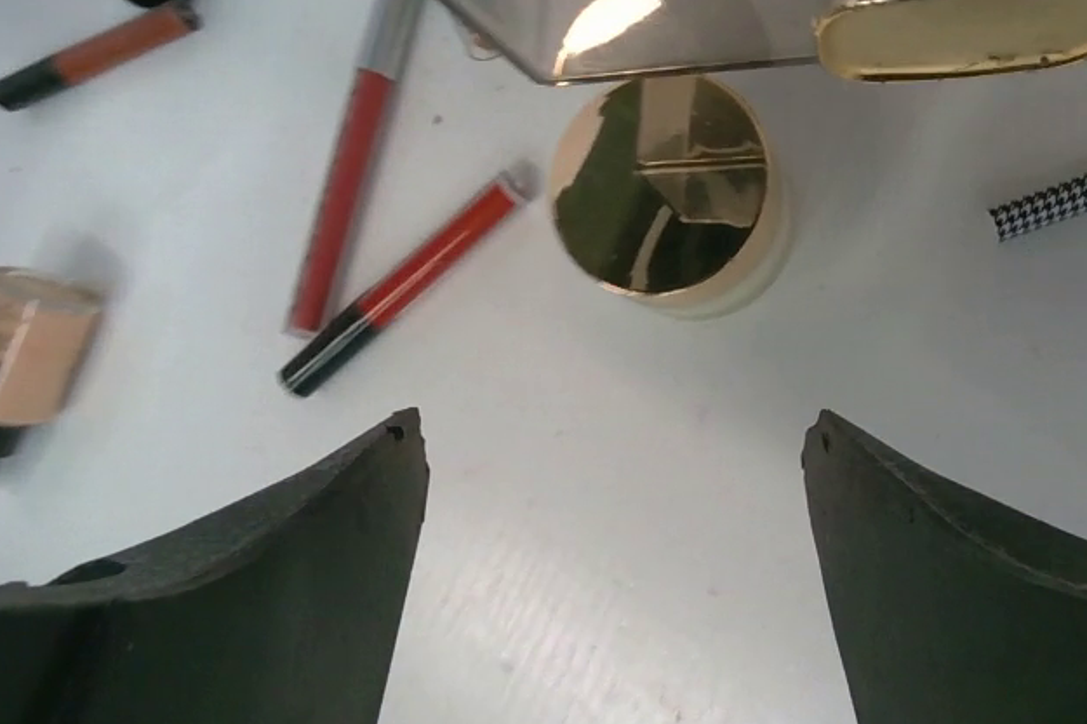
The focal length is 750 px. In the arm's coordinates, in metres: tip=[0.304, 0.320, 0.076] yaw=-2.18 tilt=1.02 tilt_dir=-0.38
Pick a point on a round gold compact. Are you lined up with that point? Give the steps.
Round gold compact: pixel (665, 187)
Going straight down, the gripper lands at: (701, 419)
Gap right in the image ≈ 0.003 m
Gap up in the image ≈ 0.055 m
Image right, in the arm's axes = (cos(yaw), sin(yaw)) = (cos(-2.18), sin(-2.18)) = (-0.572, -0.820)
Image up, in the arm's axes = (-sin(yaw), cos(yaw)) = (0.820, -0.572)
Move = gap right × image right + gap up × image up = 0.003 × (-0.572, -0.820) + 0.055 × (0.820, -0.572) = (0.043, -0.034) m
Goal = tip + move = (0.304, 0.320) + (0.043, -0.034) = (0.347, 0.286) m
Distance to move = √(0.043² + (-0.034)²) = 0.055 m
Lined up (within 0.02 m)? 0.055 ≥ 0.02, so no
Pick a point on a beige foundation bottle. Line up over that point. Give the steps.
Beige foundation bottle: pixel (25, 338)
Going straight down, the gripper lands at: (701, 419)
Gap right in the image ≈ -0.245 m
Gap up in the image ≈ 0.028 m
Image right, in the arm's axes = (cos(yaw), sin(yaw)) = (cos(-2.18), sin(-2.18)) = (-0.572, -0.820)
Image up, in the arm's axes = (-sin(yaw), cos(yaw)) = (0.820, -0.572)
Move = gap right × image right + gap up × image up = -0.245 × (-0.572, -0.820) + 0.028 × (0.820, -0.572) = (0.163, 0.185) m
Goal = tip + move = (0.304, 0.320) + (0.163, 0.185) = (0.467, 0.505) m
Distance to move = √(0.163² + 0.185²) = 0.247 m
Already lined up (within 0.02 m)? 0.247 ≥ 0.02, so no
